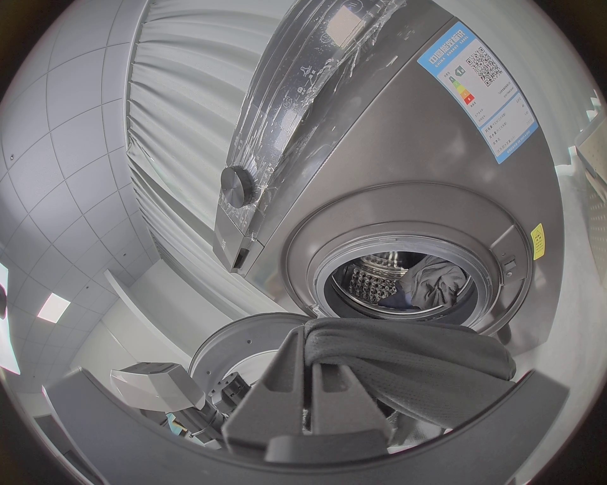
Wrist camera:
> Depth of point (336, 111) from the viewer?
It's about 0.119 m away.
> I'd like the distance from the camera to point (163, 174).
1.198 m or so.
> please estimate depth for point (385, 293)
I'd say 0.554 m.
> How far from the camera would you say point (387, 143) is?
It's 0.121 m away.
> Does point (331, 283) or point (415, 122) sit farther from the camera?
Point (331, 283) is deeper.
> So how far away from us is point (235, 209) in this picture?
Somewhere near 0.260 m.
